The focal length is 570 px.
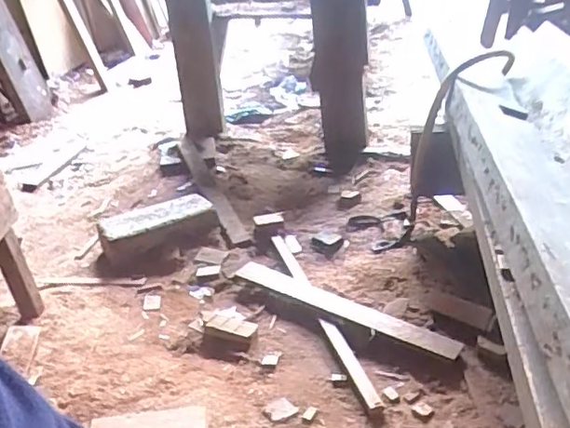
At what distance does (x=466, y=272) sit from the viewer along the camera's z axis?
3.691 feet

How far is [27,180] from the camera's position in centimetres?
203.1

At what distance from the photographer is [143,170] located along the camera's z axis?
6.450 ft

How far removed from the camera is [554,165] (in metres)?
0.858

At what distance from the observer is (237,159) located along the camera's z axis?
76.61 inches

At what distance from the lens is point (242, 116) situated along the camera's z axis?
2497 mm

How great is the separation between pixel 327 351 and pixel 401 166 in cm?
77.7

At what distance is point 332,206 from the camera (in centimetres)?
156.4

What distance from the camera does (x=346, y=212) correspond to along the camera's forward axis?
1.508 metres

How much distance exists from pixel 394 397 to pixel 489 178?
388 millimetres

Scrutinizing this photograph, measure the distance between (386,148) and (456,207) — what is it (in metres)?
0.586

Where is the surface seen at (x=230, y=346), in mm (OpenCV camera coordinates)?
(-104, 254, 1098)

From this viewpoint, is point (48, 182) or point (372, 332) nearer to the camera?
point (372, 332)

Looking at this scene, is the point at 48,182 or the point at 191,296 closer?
the point at 191,296

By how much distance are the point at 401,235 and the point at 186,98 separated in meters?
1.270

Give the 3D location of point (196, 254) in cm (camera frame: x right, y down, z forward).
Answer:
(-21.4, 9.9, 139.7)

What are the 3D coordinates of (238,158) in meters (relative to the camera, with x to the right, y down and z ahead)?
(-0.156, -0.187, 1.942)

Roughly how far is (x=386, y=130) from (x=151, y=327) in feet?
3.885

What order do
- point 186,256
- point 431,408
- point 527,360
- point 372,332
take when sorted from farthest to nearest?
1. point 186,256
2. point 372,332
3. point 431,408
4. point 527,360

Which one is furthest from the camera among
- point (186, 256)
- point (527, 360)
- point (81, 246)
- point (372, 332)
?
point (81, 246)

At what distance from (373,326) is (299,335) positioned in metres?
0.147

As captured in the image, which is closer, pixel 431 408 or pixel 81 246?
pixel 431 408

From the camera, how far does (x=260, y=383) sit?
3.304 feet
